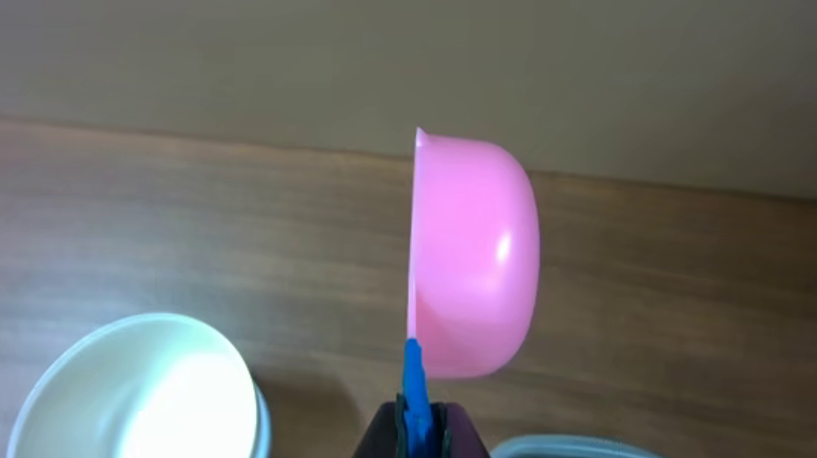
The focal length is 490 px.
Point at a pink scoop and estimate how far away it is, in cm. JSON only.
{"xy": [474, 265], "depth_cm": 11.5}
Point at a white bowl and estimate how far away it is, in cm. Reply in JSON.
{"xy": [134, 437], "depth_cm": 39.4}
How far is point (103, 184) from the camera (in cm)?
54.7
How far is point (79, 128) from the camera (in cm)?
58.2
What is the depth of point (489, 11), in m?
0.378
